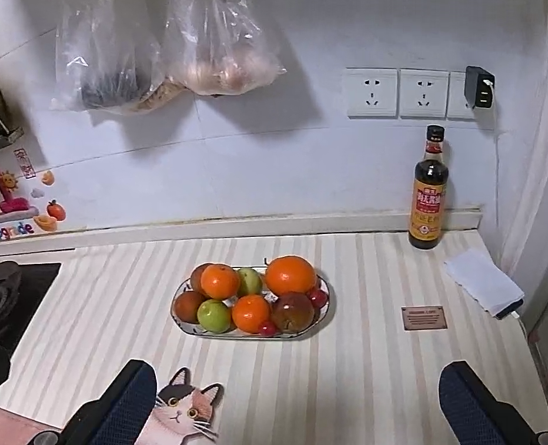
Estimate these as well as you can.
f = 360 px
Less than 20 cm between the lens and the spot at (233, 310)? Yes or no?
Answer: No.
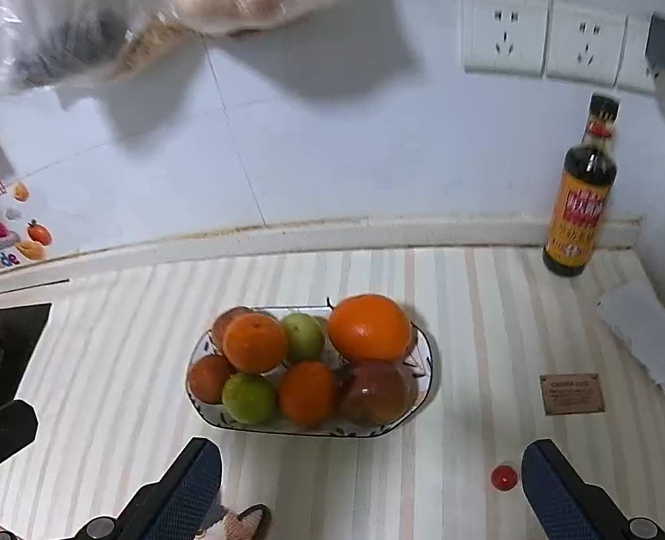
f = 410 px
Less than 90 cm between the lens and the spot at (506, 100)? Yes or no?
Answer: Yes.
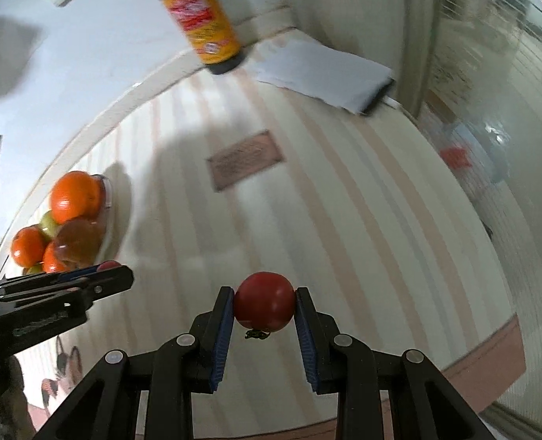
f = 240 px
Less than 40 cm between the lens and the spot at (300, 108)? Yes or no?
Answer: Yes.
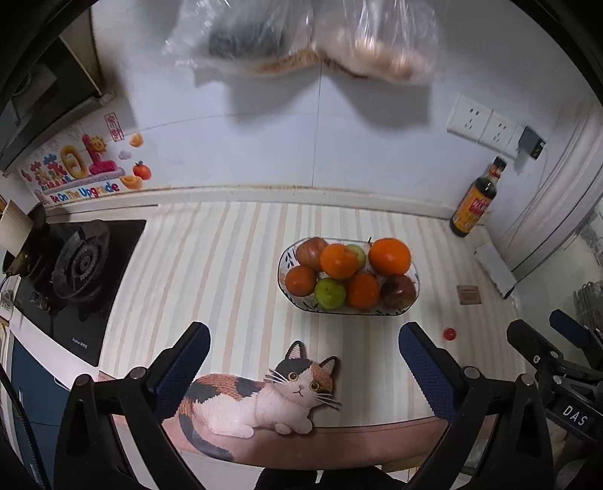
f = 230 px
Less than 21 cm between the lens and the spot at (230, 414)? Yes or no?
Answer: No.
